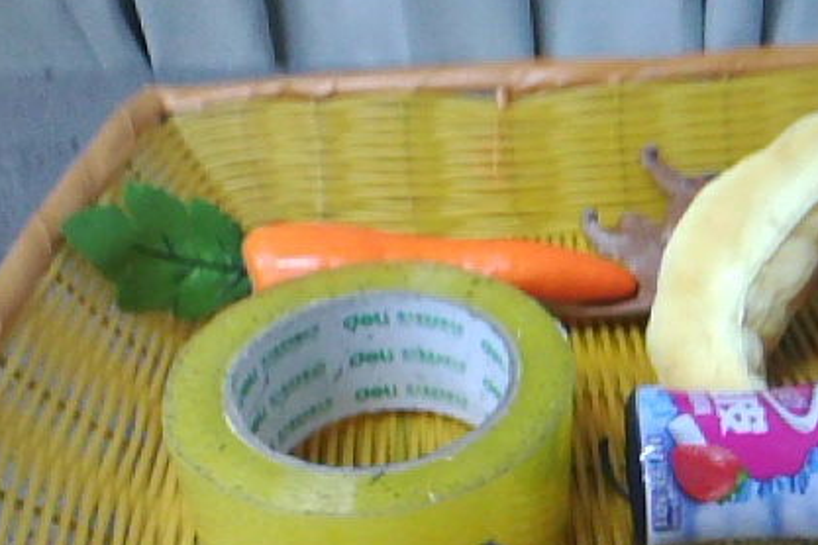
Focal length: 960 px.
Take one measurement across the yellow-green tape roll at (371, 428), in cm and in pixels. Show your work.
Real size ≈ 10.2 cm
Opposite edges: (166, 449), (571, 422)
Size in pixels = √((571 - 166)² + (449 - 422)²) = 406 px
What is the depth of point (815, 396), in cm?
25.1
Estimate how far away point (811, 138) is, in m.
0.305
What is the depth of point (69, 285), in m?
0.312
